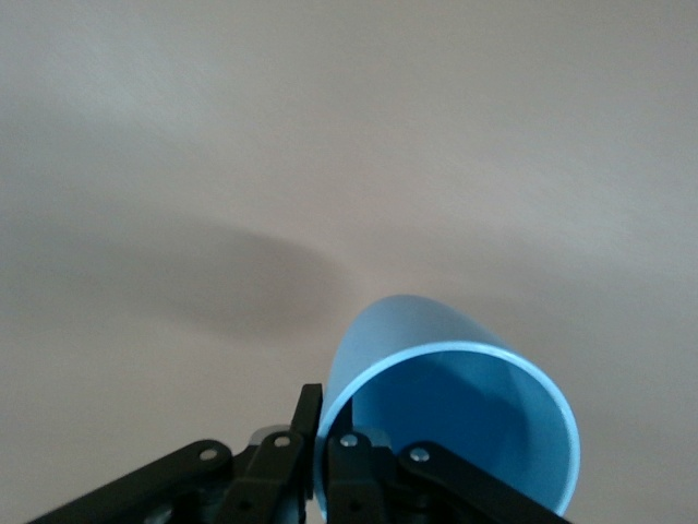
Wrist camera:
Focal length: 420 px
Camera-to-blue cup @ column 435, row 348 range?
Approx. 5 inches.
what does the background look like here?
it's a plain, smooth grayish-beige surface with some soft shadows on it.
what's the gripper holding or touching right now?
a light blue cup
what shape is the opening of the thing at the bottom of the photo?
the opening is round.
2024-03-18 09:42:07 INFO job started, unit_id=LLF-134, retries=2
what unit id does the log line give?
LLF-134
